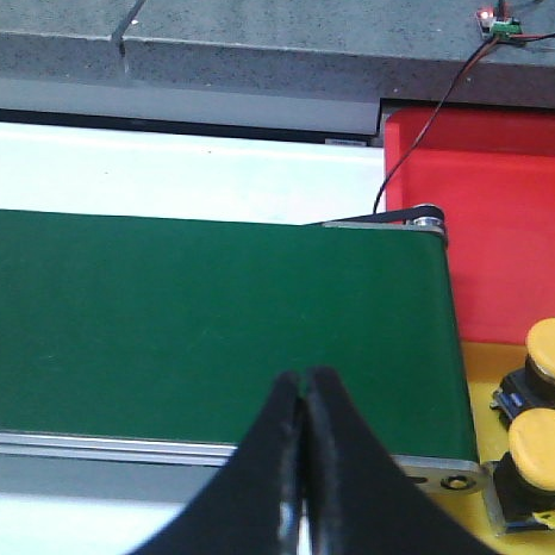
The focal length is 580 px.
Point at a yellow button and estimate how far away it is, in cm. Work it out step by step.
Location: (550, 448)
Edges: (552, 410), (552, 490)
Apparent size = 490 − 410 = 80 px
Actual size ≈ 3.6 cm
Distance = focal length × actual size / apparent size = 580 × 3.6 / 80 = 26.1 cm
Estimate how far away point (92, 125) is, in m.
0.566
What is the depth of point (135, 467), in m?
0.333
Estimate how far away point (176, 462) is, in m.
0.276
